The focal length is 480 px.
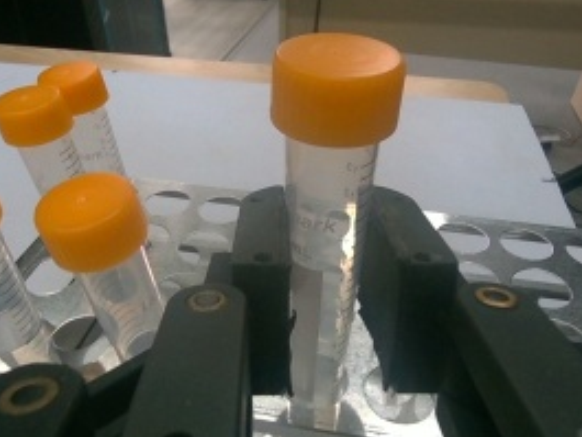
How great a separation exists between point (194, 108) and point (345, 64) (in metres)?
0.386

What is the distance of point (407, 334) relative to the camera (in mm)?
78

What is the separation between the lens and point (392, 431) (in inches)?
4.31

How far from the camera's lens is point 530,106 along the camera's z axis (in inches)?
81.16

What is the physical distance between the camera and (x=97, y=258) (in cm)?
9.6

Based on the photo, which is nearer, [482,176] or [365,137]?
[365,137]

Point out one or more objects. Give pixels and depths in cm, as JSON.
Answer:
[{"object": "metal tube rack", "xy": [536, 271], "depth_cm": 17.0}]

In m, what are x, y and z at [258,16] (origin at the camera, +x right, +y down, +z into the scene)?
(-0.211, -1.294, 3.088)

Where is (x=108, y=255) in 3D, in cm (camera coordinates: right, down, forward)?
(-3.7, 0.8, 9.6)

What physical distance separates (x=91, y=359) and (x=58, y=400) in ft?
0.270

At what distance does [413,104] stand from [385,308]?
39.0cm

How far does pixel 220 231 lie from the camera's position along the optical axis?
0.180 metres

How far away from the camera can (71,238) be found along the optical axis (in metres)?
0.092

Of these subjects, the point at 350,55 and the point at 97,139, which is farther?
the point at 97,139

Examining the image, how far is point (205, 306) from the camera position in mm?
70

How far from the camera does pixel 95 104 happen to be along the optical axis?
0.539 ft

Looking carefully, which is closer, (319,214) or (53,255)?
(319,214)

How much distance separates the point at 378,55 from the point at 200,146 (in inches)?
12.75
